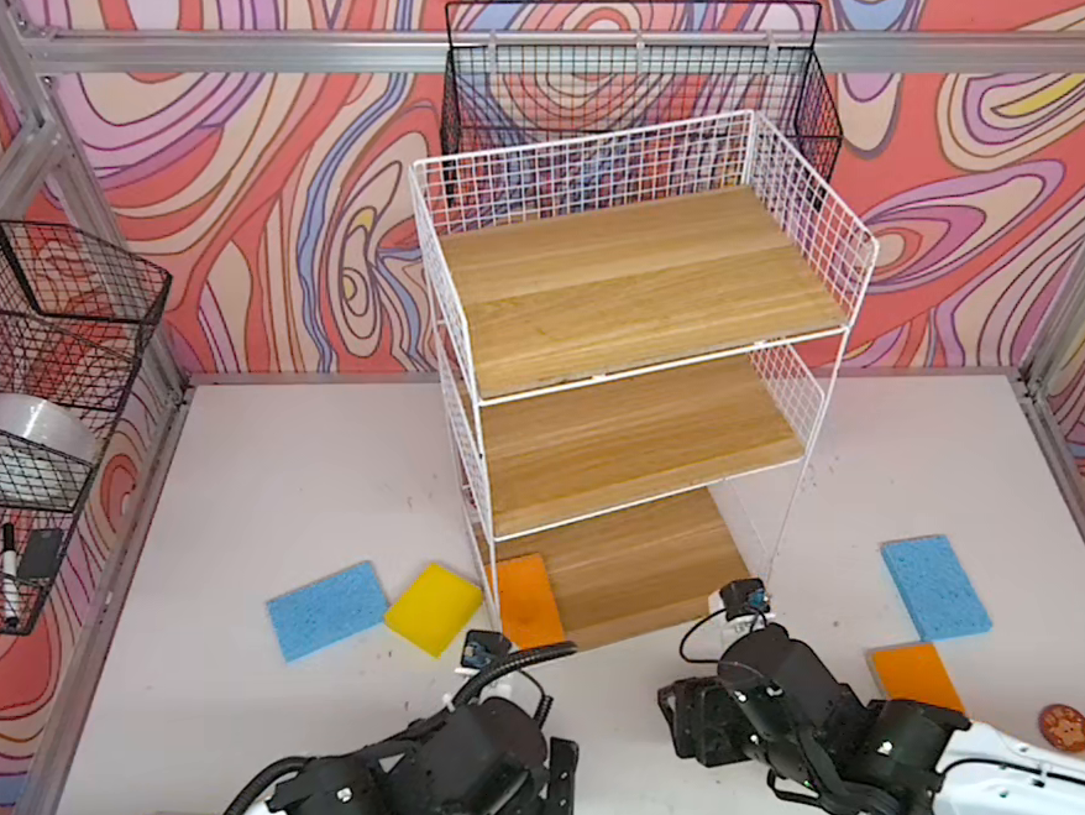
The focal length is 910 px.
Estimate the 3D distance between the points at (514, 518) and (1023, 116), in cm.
74.5
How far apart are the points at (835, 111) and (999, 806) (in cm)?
76.7
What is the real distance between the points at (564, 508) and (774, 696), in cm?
25.0
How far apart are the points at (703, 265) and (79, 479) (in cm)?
54.0
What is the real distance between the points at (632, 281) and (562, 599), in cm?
39.9
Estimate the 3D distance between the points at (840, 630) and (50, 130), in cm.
99.4
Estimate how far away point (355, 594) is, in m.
0.999
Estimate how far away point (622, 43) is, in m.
0.910
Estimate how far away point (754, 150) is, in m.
0.795
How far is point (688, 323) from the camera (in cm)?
69.5
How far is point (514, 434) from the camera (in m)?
0.842
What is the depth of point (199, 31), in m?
0.921
